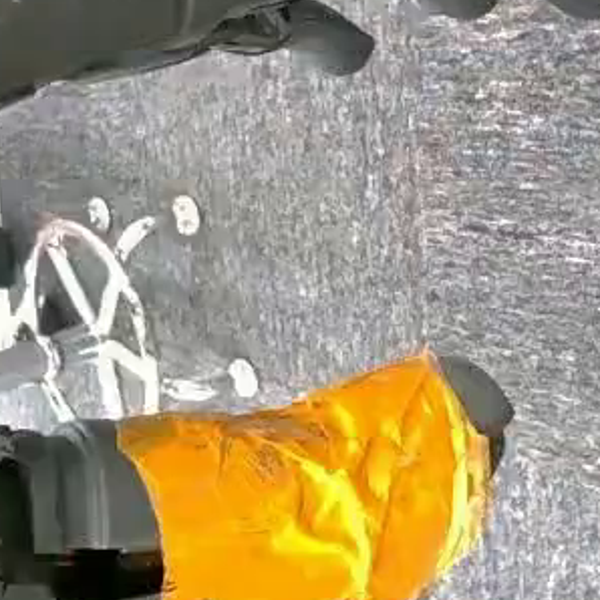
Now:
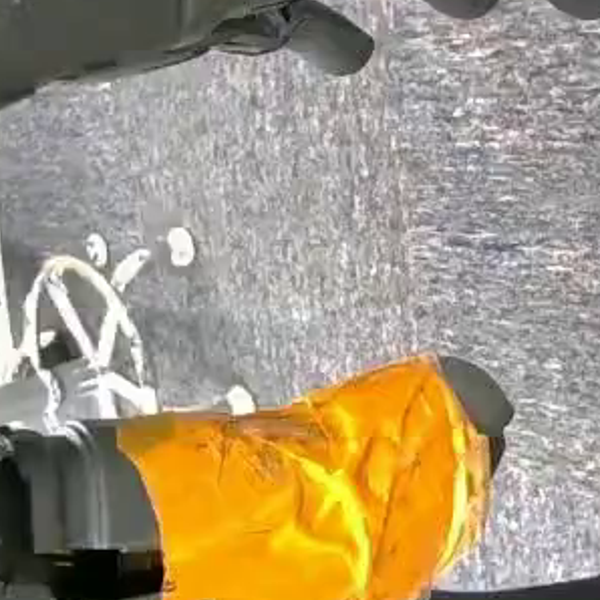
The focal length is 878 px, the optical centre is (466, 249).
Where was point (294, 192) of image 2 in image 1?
[305, 166]
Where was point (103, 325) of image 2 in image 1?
[105, 292]
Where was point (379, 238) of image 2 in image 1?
[392, 218]
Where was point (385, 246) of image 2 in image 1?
[398, 227]
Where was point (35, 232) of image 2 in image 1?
[35, 192]
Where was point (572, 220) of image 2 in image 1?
[595, 212]
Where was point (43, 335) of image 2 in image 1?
[41, 299]
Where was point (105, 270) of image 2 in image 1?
[107, 236]
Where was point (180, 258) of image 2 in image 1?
[184, 227]
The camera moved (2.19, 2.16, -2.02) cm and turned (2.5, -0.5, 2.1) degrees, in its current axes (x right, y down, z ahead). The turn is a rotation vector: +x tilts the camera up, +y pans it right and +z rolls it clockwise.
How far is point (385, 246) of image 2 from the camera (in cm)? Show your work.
Same point in image 1: (398, 227)
Lens distortion: small
With the camera's turn undone = (398, 227) rotated by (-2.5, 0.5, -2.1) degrees = (406, 268)
Parallax in y = 268 − 246 = 22 px
Pixels from centre = 268 − 249 = 19 px
Depth = (focal length × move down − pixels from centre × move ahead) / parallax = (878 × 2.16 − 19 × (-2.02)) / 22 = (1896.48 − (-38.38)) / 22 = 1934.86 / 22 = 87.9 cm
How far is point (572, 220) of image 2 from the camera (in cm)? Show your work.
Same point in image 1: (595, 212)
Lens distortion: small
With the camera's turn undone = (595, 212) rotated by (-2.5, 0.5, -2.1) degrees = (602, 245)
Parallax in x = 602 − 572 = 30 px
Pixels from centre = 602 − 466 = 136 px
Depth = (focal length × move right − pixels from centre × move ahead) / parallax = (878 × 2.19 − 136 × (-2.02)) / 30 = (1922.82 − (-274.72)) / 30 = 2197.54 / 30 = 73.3 cm
